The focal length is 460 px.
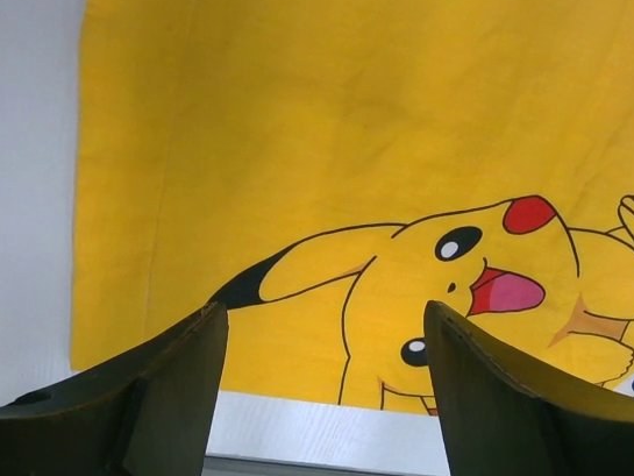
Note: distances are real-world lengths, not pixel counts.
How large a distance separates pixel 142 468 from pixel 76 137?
0.192 meters

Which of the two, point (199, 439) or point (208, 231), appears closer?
point (199, 439)

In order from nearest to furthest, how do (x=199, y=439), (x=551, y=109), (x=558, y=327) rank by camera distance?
(x=199, y=439), (x=551, y=109), (x=558, y=327)

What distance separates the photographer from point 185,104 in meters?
0.224

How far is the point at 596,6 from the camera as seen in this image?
22.4cm

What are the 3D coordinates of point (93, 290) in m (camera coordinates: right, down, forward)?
(-0.130, 0.031, 0.263)

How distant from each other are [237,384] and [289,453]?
0.082 meters

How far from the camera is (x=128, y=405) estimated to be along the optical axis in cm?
7.7

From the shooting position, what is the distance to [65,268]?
25.6 cm

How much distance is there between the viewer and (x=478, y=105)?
0.783 ft

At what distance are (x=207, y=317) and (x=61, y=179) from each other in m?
0.157

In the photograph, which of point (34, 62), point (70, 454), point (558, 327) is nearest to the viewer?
point (70, 454)

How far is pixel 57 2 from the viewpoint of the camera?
202 mm

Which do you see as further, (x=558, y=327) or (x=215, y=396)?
(x=558, y=327)

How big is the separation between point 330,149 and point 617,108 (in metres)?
0.159

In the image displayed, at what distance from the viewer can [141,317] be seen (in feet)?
0.898

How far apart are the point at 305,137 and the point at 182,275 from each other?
0.350ft

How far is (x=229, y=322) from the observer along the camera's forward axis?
282mm

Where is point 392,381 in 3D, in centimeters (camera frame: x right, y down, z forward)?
(5.3, 10.1, 31.7)

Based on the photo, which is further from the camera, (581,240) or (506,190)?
(581,240)

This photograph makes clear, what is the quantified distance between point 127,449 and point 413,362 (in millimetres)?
261

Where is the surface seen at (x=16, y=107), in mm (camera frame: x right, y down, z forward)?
(-143, -62, 218)

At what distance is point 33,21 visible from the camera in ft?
0.669
